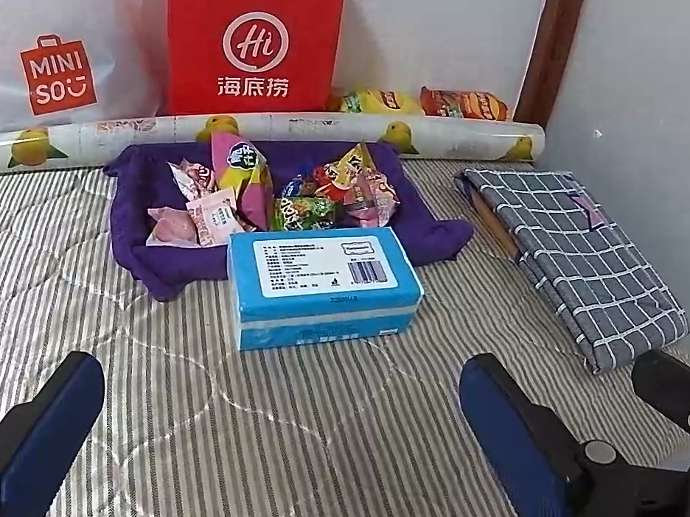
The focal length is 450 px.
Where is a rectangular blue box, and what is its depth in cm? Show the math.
Pixel: (349, 282)
Edge pixels: (320, 231), (332, 339)
Span in pixels = sqrt((332 - 320)^2 + (339 - 231)^2) = 109 px
True span: about 9.6 cm
Depth = focal length * true span / span in pixels = 450 * 9.6 / 109 = 39.6 cm
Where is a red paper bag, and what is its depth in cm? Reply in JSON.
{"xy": [254, 19], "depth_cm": 52.7}
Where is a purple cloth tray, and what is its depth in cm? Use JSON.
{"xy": [140, 169], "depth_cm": 51.0}
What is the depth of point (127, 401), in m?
0.319
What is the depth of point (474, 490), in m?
0.283
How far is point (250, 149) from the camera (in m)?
0.482
